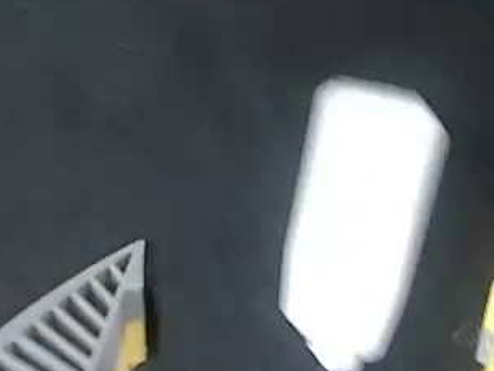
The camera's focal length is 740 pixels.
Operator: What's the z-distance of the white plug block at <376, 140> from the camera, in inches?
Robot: around 6.6 inches
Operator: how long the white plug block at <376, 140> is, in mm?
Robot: around 67 millimetres
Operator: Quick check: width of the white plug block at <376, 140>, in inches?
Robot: around 1.2 inches
